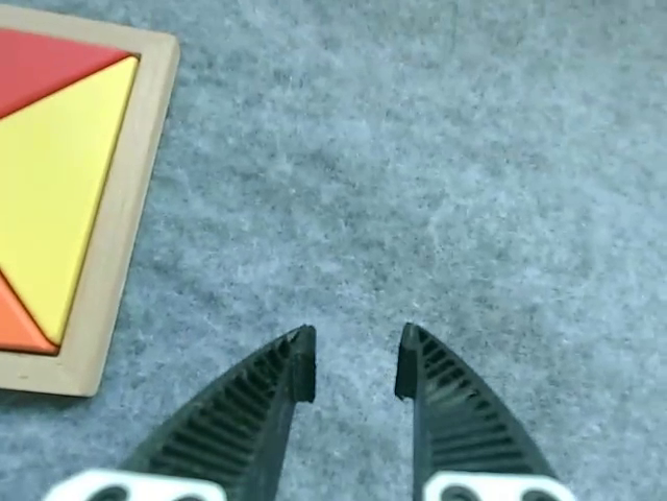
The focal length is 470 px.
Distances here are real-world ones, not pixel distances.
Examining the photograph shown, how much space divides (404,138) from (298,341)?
0.320 ft

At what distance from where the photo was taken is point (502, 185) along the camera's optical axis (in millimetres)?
180

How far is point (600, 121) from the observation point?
0.645 ft

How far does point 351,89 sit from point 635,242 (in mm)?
124

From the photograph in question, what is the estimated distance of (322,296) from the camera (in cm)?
15.6

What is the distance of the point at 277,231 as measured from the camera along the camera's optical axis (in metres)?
0.160

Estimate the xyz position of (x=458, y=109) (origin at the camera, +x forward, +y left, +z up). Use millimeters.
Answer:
(187, -44, 56)

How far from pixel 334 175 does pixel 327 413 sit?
0.081 meters

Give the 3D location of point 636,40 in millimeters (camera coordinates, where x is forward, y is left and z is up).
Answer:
(213, -132, 96)

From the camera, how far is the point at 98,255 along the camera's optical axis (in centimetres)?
14.0

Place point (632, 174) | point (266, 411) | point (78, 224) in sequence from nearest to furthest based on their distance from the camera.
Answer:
1. point (266, 411)
2. point (78, 224)
3. point (632, 174)

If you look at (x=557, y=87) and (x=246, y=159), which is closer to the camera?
(x=246, y=159)

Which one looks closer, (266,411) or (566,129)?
(266,411)

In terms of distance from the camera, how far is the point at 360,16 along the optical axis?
192 millimetres

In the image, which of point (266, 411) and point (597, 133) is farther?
point (597, 133)

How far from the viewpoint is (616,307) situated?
17.2cm

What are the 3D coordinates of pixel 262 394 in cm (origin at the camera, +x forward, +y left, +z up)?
(9.9, 1.8, -3.0)

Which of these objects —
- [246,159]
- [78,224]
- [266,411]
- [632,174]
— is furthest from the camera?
[632,174]

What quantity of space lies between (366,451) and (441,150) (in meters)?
0.110

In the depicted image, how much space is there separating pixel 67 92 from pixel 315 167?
3.27 inches

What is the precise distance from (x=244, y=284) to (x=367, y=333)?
0.043m

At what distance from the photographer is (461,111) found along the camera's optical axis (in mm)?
187

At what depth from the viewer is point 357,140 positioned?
0.175 metres
